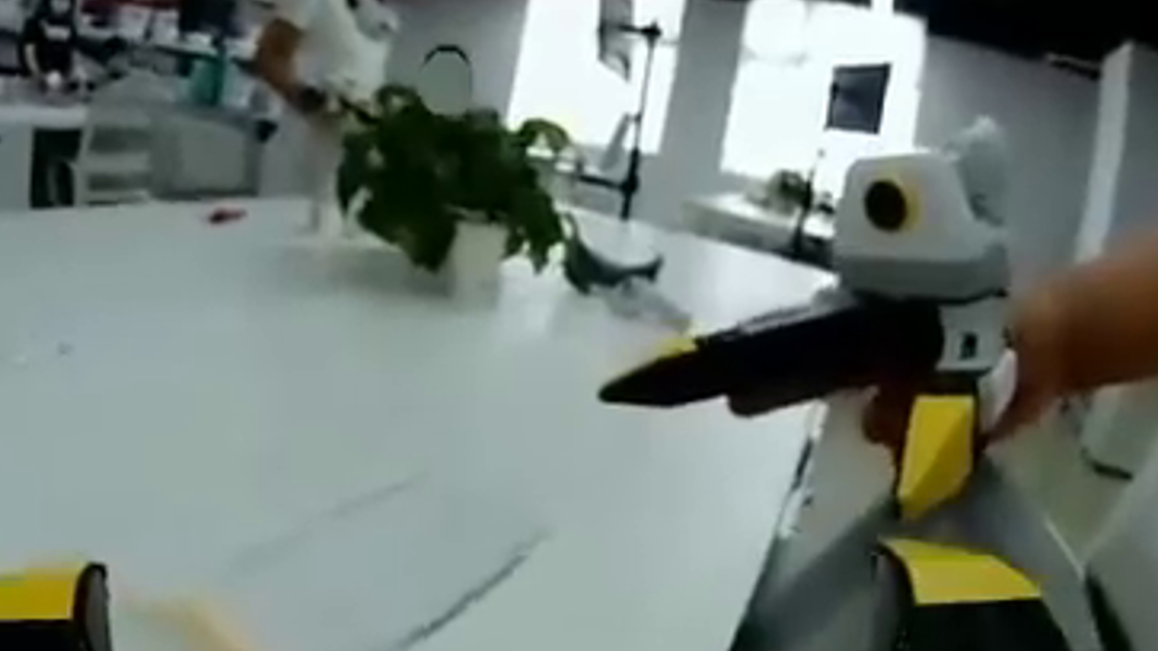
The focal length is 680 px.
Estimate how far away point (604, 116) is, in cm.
556.0
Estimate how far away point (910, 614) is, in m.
0.075
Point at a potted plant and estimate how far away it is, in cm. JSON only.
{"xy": [445, 186], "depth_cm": 92.1}
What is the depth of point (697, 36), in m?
5.197
